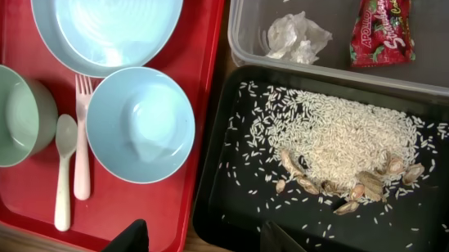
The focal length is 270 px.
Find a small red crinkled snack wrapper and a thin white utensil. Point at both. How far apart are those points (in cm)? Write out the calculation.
Small red crinkled snack wrapper: at (381, 46), depth: about 24.5 cm
Thin white utensil: at (83, 83), depth: about 32.0 cm
Gap across the image: about 31.2 cm
Depth gap = 32.0 - 24.5 = 7.5 cm
Distance = sqrt(gap across the image^2 + depth gap^2) = sqrt(31.2^2 + 7.5^2) = 32.1 cm
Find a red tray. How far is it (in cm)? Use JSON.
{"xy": [18, 187], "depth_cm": 36.9}
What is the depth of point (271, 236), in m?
0.079
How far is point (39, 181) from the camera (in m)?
0.360
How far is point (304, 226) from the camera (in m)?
0.292
